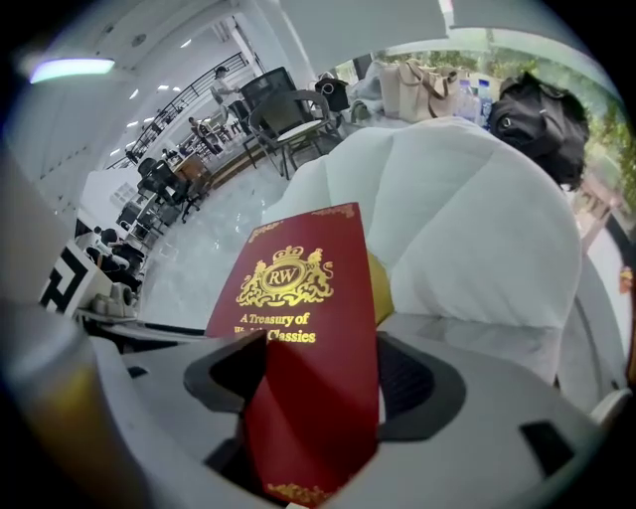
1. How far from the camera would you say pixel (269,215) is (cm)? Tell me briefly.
Pixel (269,215) sits 57.9 cm from the camera.
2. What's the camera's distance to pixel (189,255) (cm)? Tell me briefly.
Pixel (189,255) appears at a camera distance of 133.4 cm.
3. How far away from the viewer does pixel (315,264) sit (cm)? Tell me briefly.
The estimated depth of pixel (315,264) from the camera is 11.4 cm.
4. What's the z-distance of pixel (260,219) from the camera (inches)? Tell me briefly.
The camera is separated from pixel (260,219) by 43.1 in.
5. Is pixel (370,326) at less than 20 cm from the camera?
Yes
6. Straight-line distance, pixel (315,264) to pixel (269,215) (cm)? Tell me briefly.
The segment joining pixel (315,264) and pixel (269,215) has a length of 53.5 cm.
